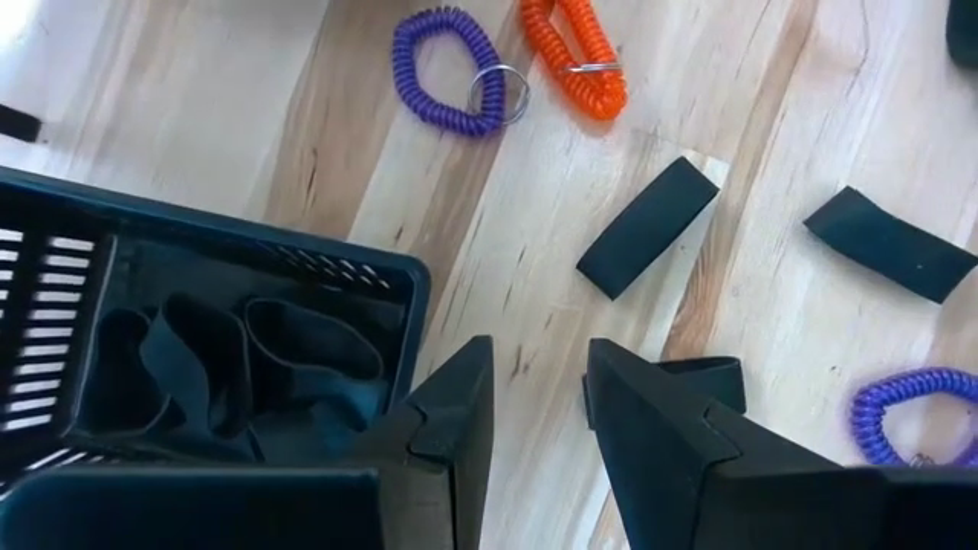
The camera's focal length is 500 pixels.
Which is positioned closer to the gripper's fingertips, the orange coil near (596, 89) or the black strip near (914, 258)?
the orange coil
From the purple coil near (425, 28), is the gripper toward the left or right edge of the image?
right
Tell me if the purple coil near (425, 28) is up or down from the black strip in this photo.
up
